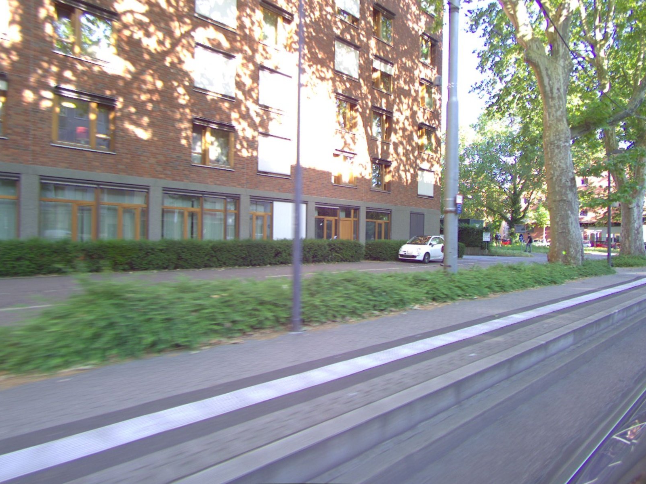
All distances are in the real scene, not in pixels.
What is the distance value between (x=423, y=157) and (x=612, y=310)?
73.8 ft

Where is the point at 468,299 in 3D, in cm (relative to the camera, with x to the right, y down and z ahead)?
(276, 106, 780)

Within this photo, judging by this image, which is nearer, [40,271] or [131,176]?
[40,271]

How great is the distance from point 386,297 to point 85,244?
10482mm

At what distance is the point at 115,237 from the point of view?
13358 mm

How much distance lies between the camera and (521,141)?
1043 inches

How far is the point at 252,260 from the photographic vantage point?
16198 millimetres

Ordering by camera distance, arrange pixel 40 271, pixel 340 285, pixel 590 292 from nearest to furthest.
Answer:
pixel 340 285, pixel 590 292, pixel 40 271

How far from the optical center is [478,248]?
3552 centimetres

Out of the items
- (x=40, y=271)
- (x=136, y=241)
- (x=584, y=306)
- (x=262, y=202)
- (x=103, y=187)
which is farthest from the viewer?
(x=262, y=202)

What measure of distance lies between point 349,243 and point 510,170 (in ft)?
165

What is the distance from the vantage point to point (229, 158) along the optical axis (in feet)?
57.8

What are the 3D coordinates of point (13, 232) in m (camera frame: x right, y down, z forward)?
(-10.02, -0.30, 12.51)

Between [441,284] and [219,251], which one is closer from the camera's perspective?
[441,284]

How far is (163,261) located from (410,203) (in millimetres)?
17791

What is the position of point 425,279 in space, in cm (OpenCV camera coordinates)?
(204, 73, 816)

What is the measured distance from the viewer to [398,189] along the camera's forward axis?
26188 mm

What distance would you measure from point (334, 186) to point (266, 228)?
499 cm

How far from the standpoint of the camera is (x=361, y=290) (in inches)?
254

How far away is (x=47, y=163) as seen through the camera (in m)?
12.9

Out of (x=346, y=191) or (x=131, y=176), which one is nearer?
(x=131, y=176)

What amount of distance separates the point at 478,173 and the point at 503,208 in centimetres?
694

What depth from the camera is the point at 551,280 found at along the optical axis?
11472mm
